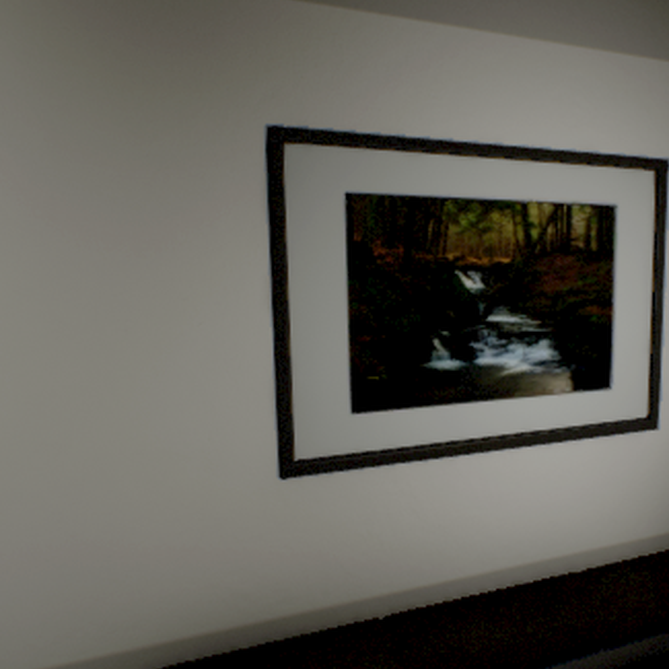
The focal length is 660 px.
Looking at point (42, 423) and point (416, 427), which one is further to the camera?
point (416, 427)

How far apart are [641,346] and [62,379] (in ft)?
5.61

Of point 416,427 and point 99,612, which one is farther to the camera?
point 416,427

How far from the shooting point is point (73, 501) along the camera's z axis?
5.36 feet

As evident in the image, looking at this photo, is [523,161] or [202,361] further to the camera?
[523,161]

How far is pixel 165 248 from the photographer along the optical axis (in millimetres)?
1655

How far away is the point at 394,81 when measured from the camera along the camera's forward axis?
1.79 metres

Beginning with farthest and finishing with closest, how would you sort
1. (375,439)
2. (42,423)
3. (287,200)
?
(375,439)
(287,200)
(42,423)

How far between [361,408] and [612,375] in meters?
0.87

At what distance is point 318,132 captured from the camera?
1710 millimetres

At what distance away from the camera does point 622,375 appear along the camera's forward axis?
6.79 feet

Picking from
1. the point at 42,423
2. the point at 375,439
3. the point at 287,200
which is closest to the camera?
the point at 42,423

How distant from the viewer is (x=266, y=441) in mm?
1755

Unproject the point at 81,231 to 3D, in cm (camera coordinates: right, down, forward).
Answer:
(-56, -23, 160)

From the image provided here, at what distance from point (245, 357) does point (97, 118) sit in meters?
0.64

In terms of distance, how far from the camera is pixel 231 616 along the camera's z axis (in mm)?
1759

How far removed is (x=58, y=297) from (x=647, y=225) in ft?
5.66

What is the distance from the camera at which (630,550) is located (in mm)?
2146

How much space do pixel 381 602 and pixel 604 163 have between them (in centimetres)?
148

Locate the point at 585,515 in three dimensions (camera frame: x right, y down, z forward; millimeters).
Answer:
(841, 605, 2078)

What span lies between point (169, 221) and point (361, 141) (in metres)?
0.52

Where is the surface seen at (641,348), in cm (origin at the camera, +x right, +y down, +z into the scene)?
(103, 5, 208)

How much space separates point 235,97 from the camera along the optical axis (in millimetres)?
1678
